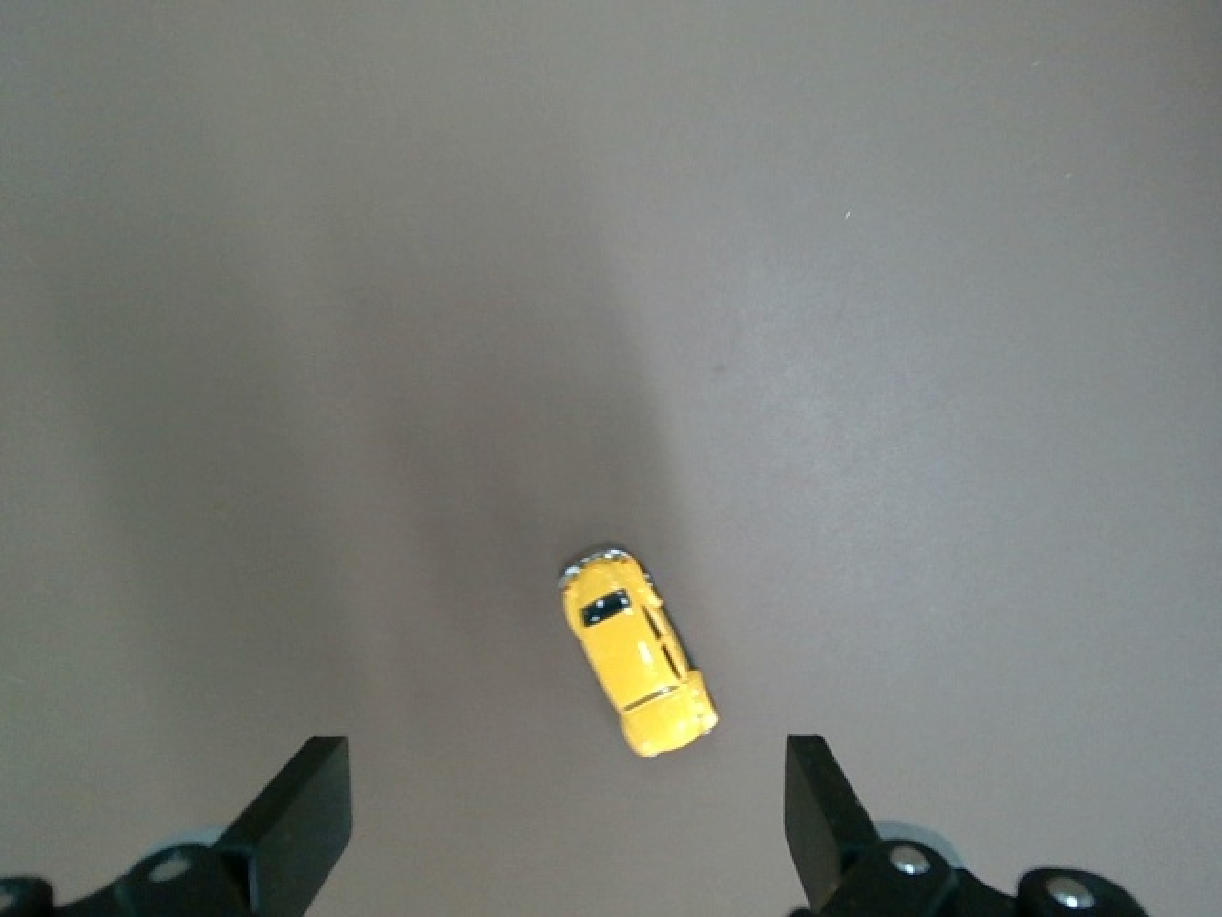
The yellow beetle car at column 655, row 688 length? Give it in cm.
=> Estimated 11 centimetres.
